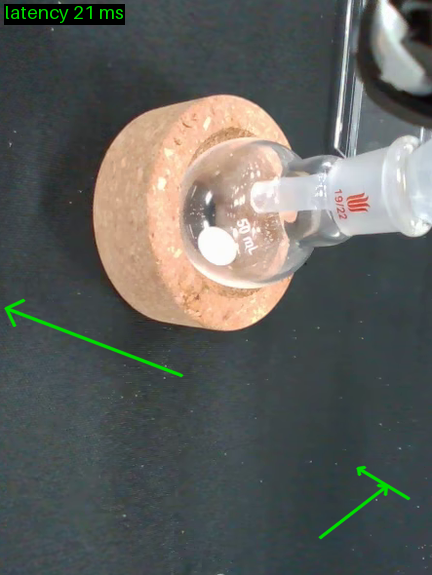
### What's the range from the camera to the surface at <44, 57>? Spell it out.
Eighteen centimetres.

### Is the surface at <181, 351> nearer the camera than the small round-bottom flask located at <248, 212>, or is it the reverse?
The small round-bottom flask located at <248, 212>.

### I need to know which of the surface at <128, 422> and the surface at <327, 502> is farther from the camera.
The surface at <327, 502>.

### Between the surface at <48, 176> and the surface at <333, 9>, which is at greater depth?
The surface at <333, 9>.

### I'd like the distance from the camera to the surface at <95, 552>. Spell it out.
Twenty centimetres.

